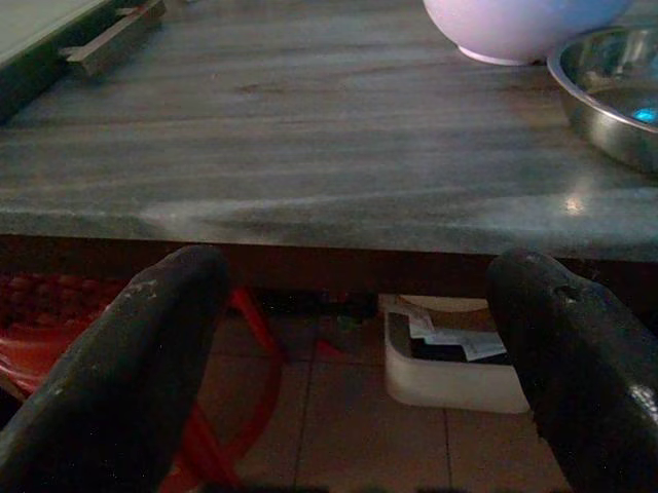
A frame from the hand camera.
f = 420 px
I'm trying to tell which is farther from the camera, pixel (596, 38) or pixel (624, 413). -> pixel (596, 38)
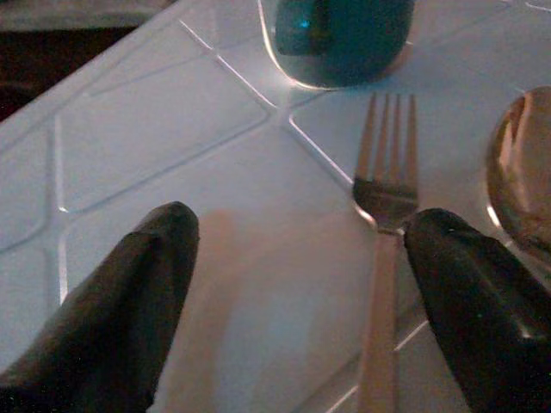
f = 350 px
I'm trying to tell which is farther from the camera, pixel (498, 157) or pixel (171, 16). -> pixel (171, 16)
